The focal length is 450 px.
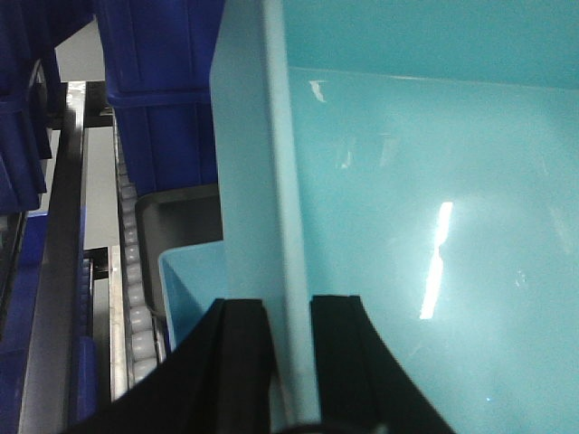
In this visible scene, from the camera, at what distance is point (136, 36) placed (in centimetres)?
54.7

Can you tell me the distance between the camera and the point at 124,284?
1.865 feet

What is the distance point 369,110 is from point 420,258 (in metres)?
0.082

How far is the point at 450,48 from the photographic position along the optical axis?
244 millimetres

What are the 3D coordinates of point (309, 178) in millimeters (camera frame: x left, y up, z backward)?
(-16, 10, -227)

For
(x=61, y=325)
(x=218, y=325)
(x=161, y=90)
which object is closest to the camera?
(x=218, y=325)

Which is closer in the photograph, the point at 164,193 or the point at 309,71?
the point at 309,71

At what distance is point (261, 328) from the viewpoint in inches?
4.20

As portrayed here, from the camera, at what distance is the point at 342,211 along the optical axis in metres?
0.223

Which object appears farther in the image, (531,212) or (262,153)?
(531,212)

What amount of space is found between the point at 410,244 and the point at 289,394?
0.445ft

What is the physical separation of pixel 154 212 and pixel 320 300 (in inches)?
23.36

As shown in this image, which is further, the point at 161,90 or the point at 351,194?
the point at 161,90

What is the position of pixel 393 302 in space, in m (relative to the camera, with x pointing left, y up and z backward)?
(-0.053, -0.049, -0.209)

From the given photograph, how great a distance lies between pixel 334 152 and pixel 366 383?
0.534 ft

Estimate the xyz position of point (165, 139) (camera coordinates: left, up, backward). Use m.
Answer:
(0.164, 0.083, -0.645)

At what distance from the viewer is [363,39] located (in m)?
0.232

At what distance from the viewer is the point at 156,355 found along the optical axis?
50.1 cm

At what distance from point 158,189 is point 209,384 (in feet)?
2.121

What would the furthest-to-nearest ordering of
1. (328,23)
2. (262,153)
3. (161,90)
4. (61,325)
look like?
1. (161,90)
2. (61,325)
3. (328,23)
4. (262,153)

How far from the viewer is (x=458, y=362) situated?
20.8cm

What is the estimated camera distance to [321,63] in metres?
0.242

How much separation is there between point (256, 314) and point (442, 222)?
0.490ft
